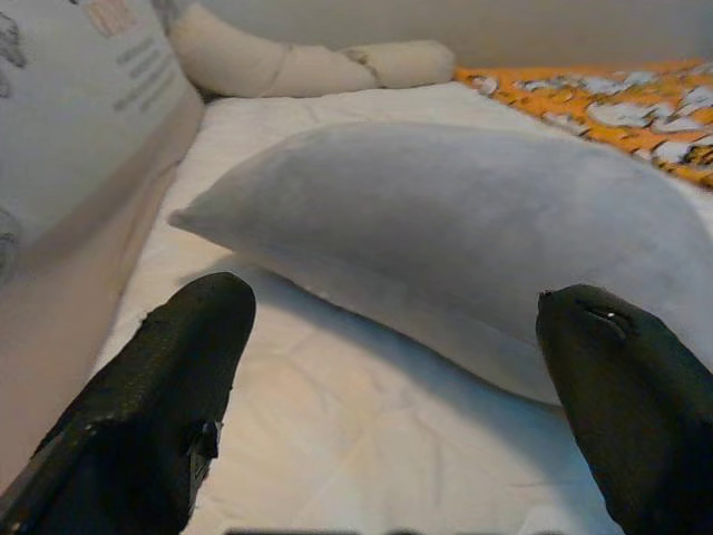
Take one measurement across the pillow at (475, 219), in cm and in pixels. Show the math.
Physical size ≈ 16.0 cm
Edge pixels: (417, 339), (519, 133)
Apparent size = √((519 − 417)² + (339 − 133)²) = 230 px
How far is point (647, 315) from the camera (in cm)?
7.8
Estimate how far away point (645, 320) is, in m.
0.076
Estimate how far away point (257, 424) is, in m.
0.307
